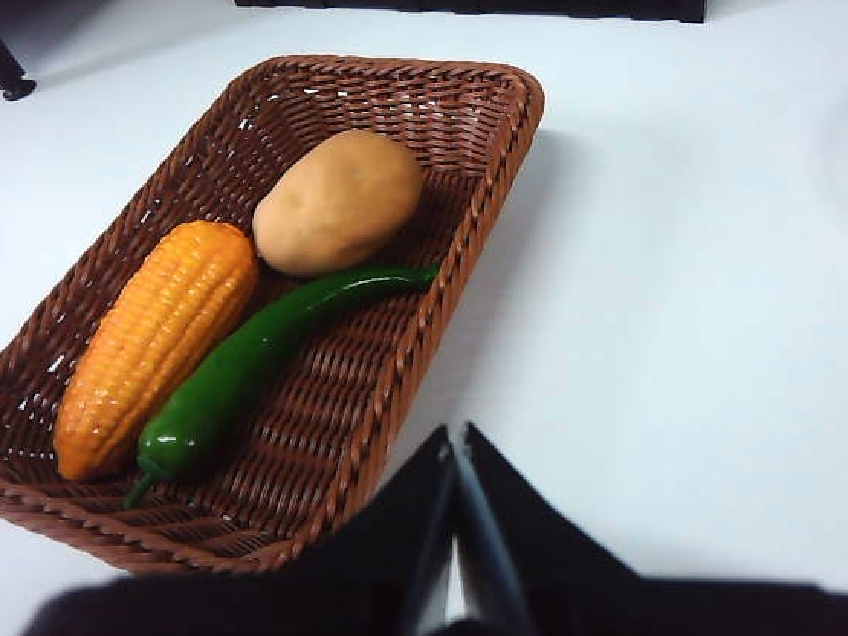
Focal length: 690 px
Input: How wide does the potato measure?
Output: 5.8 cm.
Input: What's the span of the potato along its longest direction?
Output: 8.8 cm.
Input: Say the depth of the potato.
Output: 32.6 cm.
